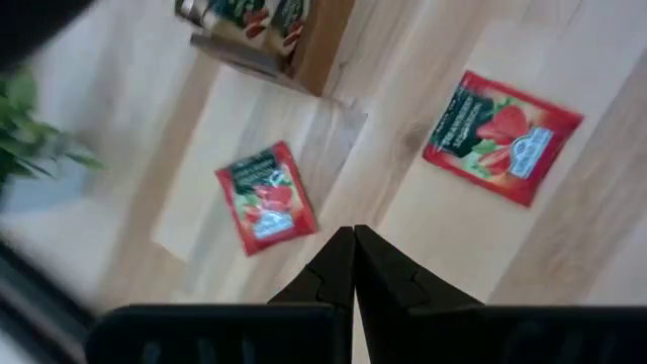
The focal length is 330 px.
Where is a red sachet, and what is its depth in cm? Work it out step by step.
Location: (501, 132)
Opposite edges: (446, 110), (553, 161)
Size in the image = sqrt((553 - 446)**2 + (161 - 110)**2) = 119 px
Actual size ~ 7.2 cm
Distance = focal length * actual size / size in the image = 330 * 7.2 / 119 = 20.0 cm
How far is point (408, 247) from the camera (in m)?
0.233
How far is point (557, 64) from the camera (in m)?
0.201
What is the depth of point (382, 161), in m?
0.236
